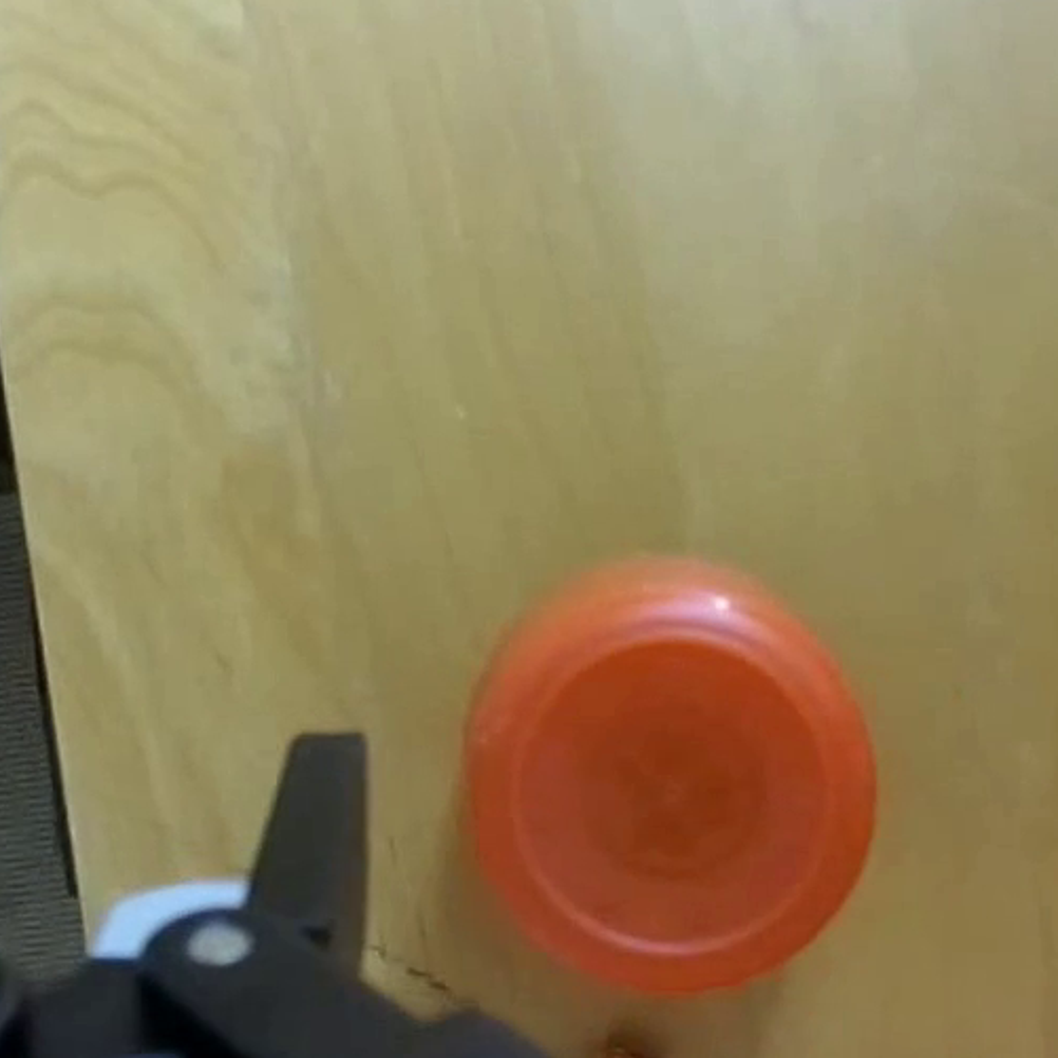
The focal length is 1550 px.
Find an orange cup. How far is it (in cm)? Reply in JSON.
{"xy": [670, 780], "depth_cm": 21.7}
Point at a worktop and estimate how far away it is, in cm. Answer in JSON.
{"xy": [820, 294], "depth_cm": 33.2}
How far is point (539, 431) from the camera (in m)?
0.337
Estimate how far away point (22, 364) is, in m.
0.347
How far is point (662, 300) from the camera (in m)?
0.335
